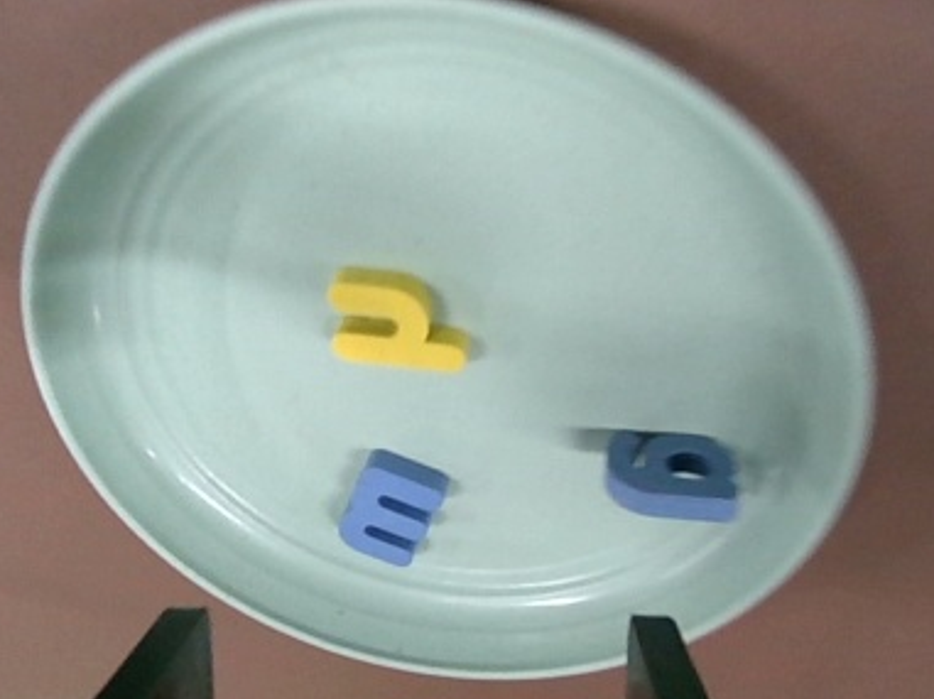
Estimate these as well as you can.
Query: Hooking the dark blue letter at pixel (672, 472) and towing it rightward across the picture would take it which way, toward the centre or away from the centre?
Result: Away from the centre
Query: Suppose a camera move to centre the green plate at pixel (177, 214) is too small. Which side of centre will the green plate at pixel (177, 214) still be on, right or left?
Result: Left
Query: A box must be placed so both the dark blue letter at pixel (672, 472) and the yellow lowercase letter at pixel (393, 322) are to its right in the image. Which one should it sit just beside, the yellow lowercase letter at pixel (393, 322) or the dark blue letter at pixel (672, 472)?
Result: The yellow lowercase letter
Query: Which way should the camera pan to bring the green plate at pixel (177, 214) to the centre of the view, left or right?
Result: Left
